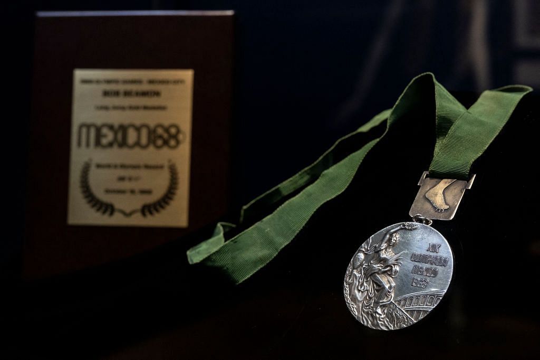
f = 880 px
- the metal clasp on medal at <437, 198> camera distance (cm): 44.5
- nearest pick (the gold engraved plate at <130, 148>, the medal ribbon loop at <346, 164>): medal ribbon loop
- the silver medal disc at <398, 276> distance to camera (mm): 431
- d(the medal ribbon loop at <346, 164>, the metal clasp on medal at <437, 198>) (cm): 7.6
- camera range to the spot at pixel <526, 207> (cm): 42.3
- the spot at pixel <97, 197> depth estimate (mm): 768
